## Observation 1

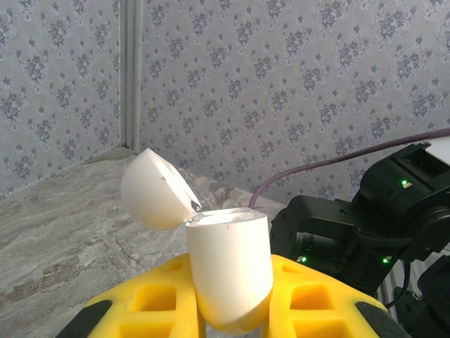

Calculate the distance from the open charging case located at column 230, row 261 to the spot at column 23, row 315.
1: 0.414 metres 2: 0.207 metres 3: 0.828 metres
1
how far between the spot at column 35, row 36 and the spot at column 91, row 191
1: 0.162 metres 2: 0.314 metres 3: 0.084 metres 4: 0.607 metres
2
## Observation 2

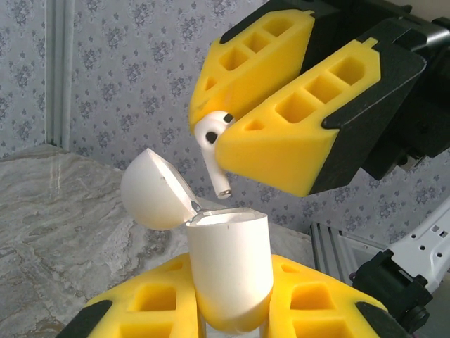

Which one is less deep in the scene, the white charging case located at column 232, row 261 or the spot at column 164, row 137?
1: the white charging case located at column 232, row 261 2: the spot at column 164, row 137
1
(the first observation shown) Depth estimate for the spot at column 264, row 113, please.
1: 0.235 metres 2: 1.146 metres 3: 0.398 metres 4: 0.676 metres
4
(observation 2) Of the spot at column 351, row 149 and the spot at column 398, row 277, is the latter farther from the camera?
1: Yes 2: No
1
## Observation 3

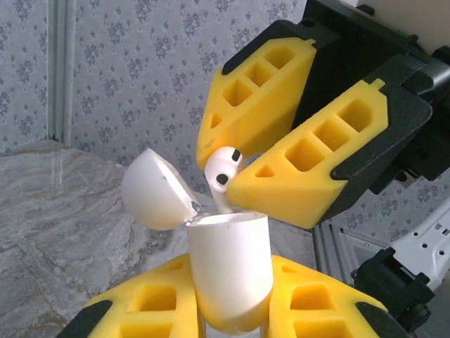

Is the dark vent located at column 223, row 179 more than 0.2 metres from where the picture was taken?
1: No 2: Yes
1
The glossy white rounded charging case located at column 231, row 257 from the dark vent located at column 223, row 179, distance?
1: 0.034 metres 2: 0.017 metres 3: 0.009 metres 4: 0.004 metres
1
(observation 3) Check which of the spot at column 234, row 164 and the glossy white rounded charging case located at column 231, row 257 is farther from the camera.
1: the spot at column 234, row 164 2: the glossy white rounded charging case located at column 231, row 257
1
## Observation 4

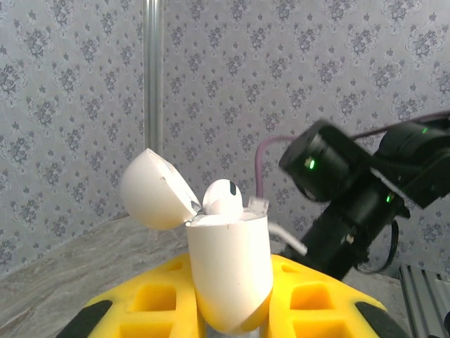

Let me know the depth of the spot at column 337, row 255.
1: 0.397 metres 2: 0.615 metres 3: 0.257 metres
3
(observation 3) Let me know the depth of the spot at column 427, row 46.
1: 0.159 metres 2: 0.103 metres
2
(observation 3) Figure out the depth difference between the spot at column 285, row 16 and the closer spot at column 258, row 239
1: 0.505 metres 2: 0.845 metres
1
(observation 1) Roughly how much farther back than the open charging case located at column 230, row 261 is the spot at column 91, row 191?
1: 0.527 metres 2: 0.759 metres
1
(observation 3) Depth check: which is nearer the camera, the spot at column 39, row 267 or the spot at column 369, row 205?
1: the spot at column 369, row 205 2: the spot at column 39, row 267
2
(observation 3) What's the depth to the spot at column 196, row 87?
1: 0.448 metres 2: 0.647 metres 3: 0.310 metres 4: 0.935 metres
2
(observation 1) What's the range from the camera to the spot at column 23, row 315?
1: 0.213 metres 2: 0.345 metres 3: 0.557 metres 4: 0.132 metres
2
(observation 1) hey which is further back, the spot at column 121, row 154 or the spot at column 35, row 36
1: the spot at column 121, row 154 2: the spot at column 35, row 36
1
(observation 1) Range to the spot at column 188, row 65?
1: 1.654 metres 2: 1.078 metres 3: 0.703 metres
3
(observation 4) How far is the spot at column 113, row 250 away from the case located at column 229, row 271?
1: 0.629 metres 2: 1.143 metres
1
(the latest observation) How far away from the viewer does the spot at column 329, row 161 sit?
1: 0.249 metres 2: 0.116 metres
1
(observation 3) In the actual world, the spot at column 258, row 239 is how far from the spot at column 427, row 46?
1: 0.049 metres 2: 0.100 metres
2
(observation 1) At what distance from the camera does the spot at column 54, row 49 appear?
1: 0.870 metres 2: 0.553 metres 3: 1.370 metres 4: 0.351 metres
2
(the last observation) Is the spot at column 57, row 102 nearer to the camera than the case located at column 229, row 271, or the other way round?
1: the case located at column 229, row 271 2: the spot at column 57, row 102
1
